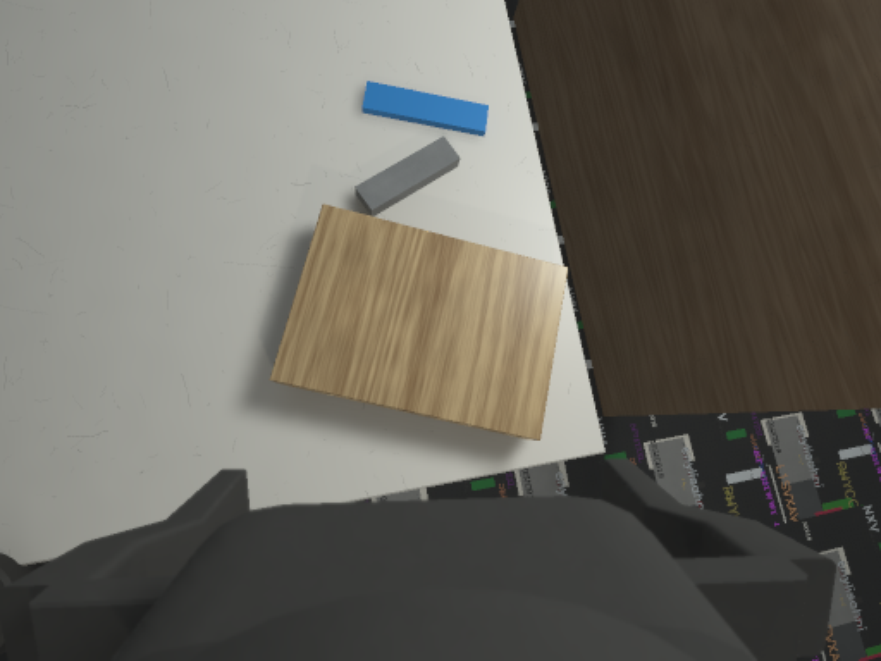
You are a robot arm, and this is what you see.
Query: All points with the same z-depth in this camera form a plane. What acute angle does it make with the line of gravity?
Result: 76°
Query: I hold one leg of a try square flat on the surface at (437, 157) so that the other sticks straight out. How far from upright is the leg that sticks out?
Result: 1°
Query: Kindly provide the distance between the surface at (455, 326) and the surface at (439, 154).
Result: 0.199 m
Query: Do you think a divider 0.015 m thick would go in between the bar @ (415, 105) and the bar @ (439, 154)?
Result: Yes
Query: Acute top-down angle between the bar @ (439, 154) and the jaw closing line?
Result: 34°
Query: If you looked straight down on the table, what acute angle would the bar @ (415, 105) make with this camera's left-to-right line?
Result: 7°
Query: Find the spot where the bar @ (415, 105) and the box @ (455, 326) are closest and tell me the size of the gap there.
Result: 0.138 m
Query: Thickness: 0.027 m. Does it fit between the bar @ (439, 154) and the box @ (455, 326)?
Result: No
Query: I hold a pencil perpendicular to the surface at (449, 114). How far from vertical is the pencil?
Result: 1°
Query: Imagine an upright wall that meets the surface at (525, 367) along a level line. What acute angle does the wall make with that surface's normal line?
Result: 0°
